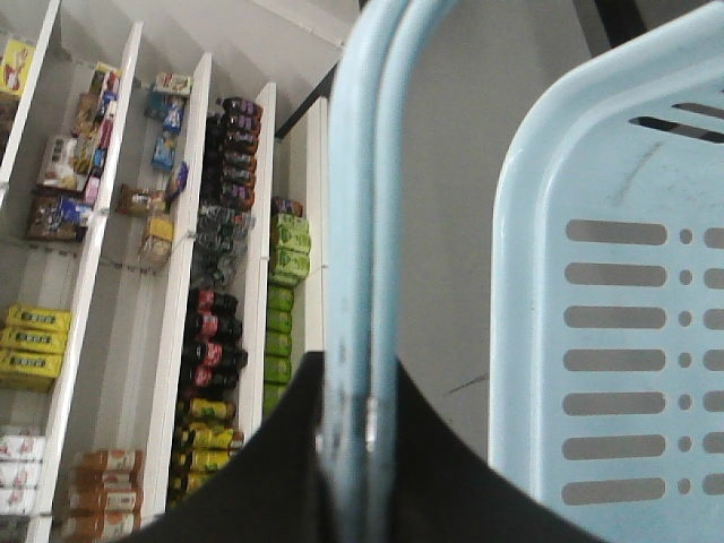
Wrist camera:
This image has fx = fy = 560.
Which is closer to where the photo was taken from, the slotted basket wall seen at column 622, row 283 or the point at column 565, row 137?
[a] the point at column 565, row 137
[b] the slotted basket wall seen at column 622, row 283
a
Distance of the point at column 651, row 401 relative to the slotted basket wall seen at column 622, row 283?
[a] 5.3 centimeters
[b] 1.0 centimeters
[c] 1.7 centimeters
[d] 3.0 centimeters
a
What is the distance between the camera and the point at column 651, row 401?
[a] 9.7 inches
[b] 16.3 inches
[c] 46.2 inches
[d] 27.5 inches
a
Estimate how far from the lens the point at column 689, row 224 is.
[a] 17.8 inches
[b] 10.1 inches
b
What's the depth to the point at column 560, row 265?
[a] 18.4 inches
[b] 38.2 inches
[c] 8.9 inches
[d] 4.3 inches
c
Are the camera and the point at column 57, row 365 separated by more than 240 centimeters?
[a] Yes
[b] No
b
